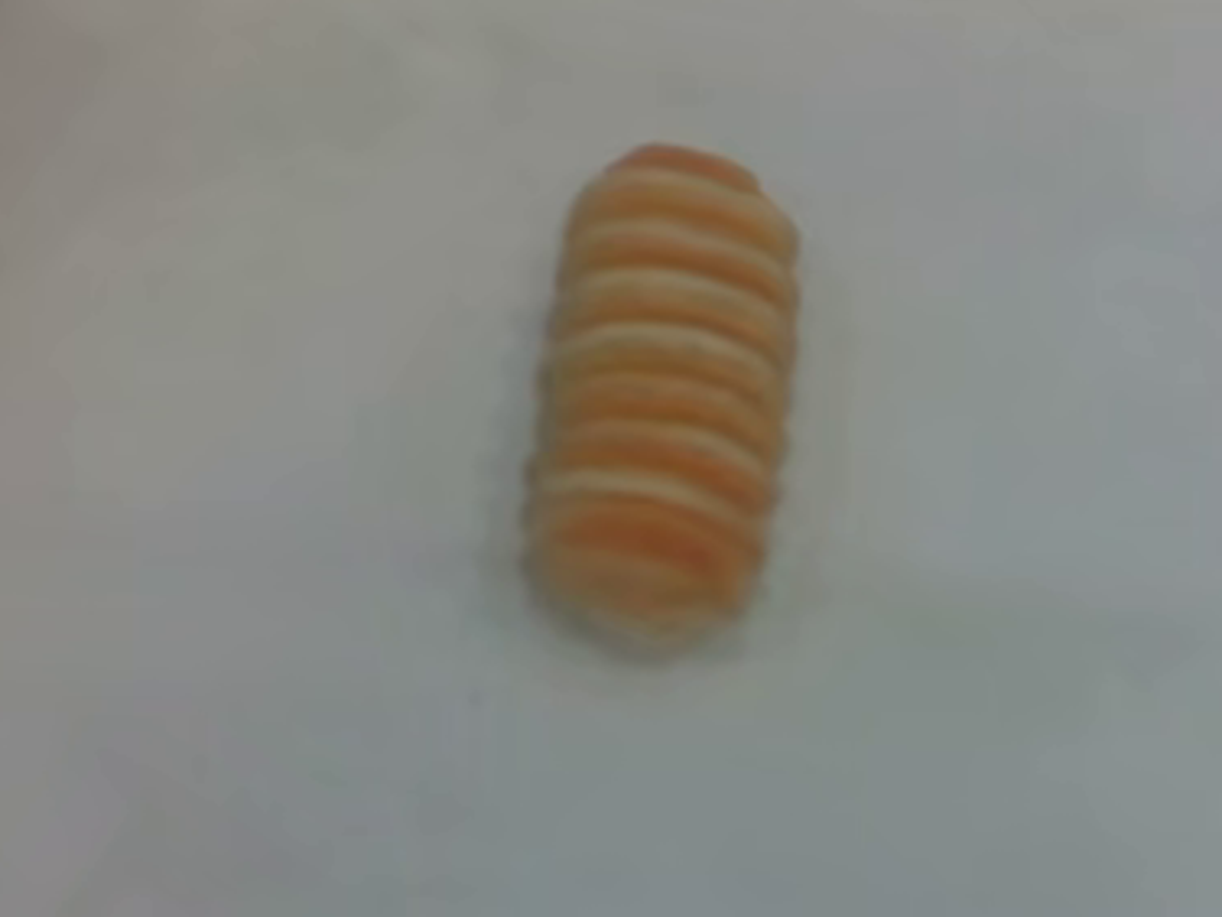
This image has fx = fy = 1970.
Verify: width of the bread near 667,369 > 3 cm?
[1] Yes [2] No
[1]
